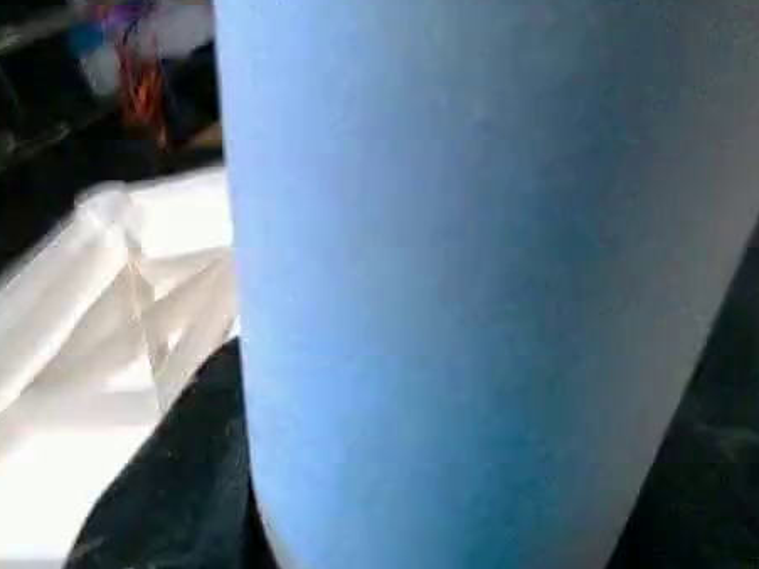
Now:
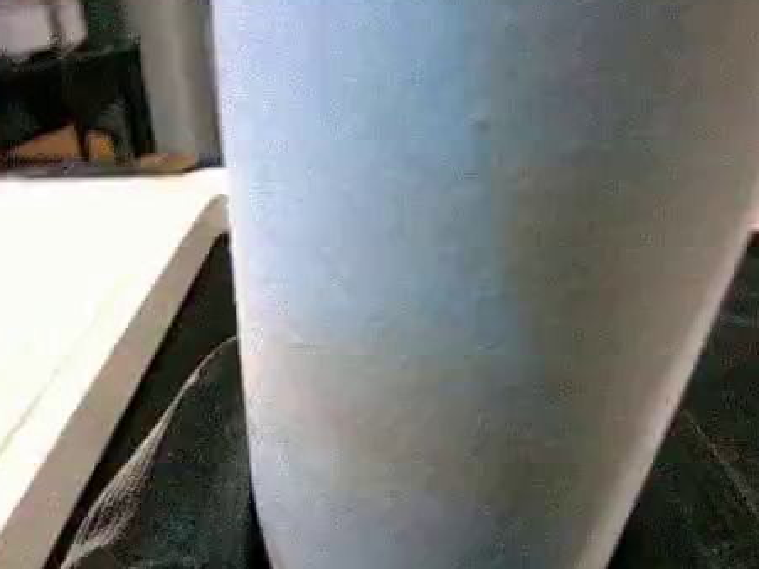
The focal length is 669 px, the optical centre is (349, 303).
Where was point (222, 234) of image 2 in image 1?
hidden
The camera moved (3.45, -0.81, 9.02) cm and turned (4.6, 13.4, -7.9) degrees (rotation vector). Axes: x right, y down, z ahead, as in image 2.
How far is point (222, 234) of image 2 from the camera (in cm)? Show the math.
In image 1: hidden, so can't triangulate
Depth by eye: about 50.3 cm
